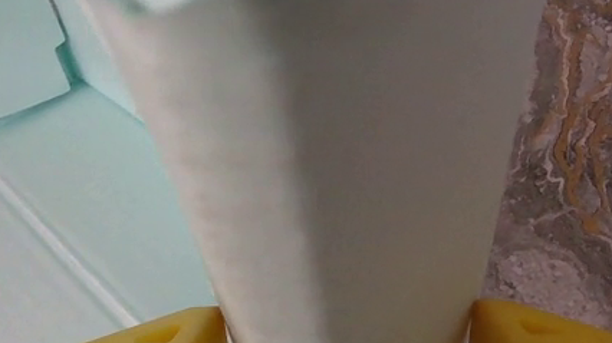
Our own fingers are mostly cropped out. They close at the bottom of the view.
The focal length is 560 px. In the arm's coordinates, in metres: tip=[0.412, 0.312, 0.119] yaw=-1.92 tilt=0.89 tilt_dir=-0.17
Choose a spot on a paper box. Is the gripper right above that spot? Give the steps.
Paper box: pixel (341, 205)
Where the gripper would land: (348, 330)
Offset right in the image ≈ 0.008 m
Offset up in the image ≈ 0.010 m
Image right, in the arm's axes = (cos(yaw), sin(yaw)) = (cos(-1.92), sin(-1.92)) = (-0.342, -0.940)
Image up, in the arm's axes = (-sin(yaw), cos(yaw)) = (0.940, -0.342)
Move = offset right * image right + offset up * image up = 0.008 * (-0.342, -0.940) + 0.010 * (0.940, -0.342) = (0.007, -0.011) m
Goal = tip + move = (0.412, 0.312) + (0.007, -0.011) = (0.419, 0.301) m
Length of the move = sqrt(0.007^2 + (-0.011)^2) = 0.013 m
Lined up (within 0.02 m)? 0.013 < 0.02, so yes
